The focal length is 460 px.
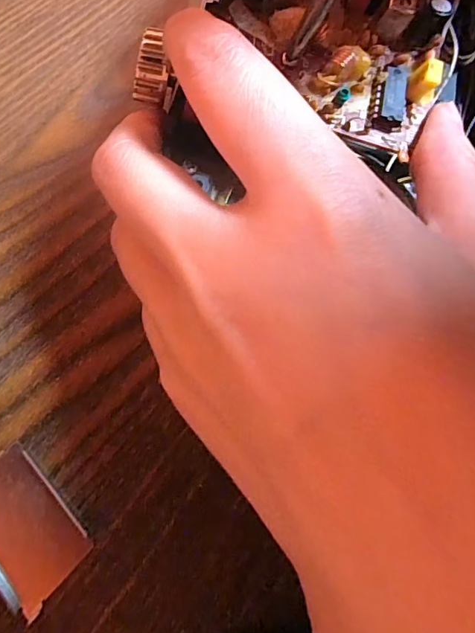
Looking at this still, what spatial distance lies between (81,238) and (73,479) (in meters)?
0.076

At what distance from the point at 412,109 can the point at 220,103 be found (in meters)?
0.070

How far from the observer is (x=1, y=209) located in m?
0.155

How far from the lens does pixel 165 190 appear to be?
92 millimetres

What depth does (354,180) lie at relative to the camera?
80mm

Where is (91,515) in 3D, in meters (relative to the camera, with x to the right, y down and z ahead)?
(-0.044, 0.054, 0.145)

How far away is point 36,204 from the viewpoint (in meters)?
0.158

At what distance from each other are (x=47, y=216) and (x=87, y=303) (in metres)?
0.036

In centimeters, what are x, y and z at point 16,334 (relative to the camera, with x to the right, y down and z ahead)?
(-7.3, 0.6, 14.9)

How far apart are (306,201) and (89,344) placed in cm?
10.1

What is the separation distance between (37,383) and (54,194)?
67mm

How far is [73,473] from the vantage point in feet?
0.480

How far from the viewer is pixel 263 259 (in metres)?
0.081

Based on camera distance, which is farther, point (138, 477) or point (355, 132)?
point (138, 477)

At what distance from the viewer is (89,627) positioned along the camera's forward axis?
140mm

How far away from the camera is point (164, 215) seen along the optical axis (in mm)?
90

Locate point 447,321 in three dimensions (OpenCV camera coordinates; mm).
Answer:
(33, -1, 83)

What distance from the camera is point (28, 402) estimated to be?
14.6 cm
